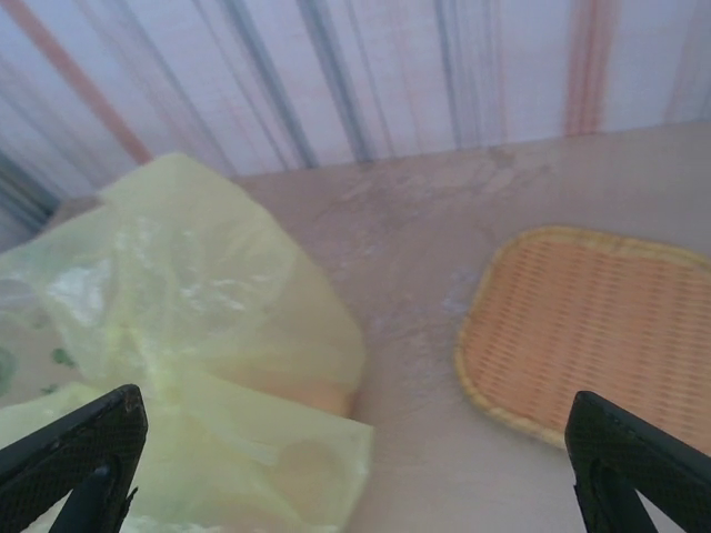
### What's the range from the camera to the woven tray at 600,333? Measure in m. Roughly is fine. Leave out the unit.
0.37

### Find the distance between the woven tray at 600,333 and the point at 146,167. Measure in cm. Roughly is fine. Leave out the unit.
37

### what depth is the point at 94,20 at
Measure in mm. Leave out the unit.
503

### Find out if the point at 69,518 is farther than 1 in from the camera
yes

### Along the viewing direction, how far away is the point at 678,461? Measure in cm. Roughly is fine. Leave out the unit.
6

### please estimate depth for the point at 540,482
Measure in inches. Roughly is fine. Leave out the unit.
13

